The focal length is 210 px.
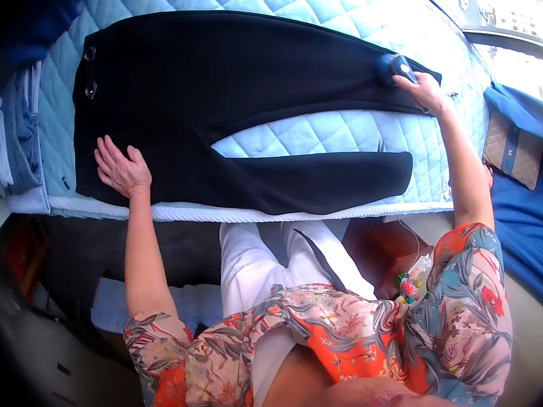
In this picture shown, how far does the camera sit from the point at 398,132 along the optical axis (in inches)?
17.60

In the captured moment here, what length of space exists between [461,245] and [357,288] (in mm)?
256

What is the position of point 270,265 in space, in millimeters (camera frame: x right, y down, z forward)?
(-5, 164, 539)

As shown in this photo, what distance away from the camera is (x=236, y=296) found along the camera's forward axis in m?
0.448

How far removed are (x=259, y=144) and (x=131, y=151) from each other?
10.17 inches

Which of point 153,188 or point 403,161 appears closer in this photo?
point 153,188

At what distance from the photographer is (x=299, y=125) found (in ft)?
1.279

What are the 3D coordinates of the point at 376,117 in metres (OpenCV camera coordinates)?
(0.242, -0.202, 0.414)

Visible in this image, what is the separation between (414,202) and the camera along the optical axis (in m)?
0.604

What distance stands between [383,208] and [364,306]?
47.1 cm

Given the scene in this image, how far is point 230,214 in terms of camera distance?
1.522 ft

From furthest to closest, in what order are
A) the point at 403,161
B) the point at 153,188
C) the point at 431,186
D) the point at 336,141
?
the point at 431,186
the point at 403,161
the point at 336,141
the point at 153,188

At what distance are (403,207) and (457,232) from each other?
45.0cm

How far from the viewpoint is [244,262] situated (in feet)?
1.747

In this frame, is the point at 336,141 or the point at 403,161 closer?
the point at 336,141

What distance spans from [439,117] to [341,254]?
1.372ft

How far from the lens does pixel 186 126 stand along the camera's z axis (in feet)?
1.073

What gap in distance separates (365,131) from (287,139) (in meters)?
0.187

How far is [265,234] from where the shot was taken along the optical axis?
0.874 m

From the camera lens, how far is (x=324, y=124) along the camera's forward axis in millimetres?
397

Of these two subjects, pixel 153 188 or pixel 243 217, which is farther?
pixel 243 217

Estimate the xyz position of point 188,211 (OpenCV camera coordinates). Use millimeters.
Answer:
(-183, 18, 435)

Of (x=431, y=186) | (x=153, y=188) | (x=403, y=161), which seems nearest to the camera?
(x=153, y=188)
